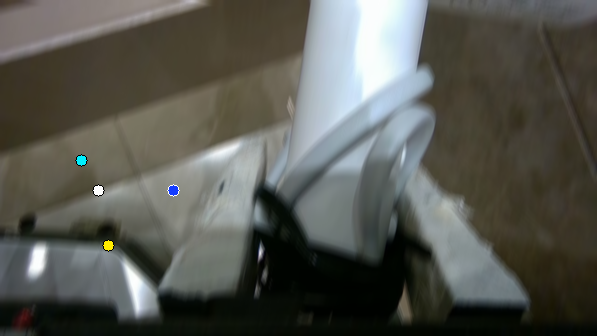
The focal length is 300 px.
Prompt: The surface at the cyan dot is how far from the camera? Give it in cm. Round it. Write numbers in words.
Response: Sixty-five centimetres

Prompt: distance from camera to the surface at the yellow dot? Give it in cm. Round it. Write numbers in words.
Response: Fifty centimetres

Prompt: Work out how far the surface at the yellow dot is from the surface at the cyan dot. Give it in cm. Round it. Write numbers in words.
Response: Twenty-six centimetres

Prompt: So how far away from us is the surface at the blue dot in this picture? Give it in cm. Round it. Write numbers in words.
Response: Sixty-eight centimetres

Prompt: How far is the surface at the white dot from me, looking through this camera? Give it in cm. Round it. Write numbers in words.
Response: Sixty-five centimetres

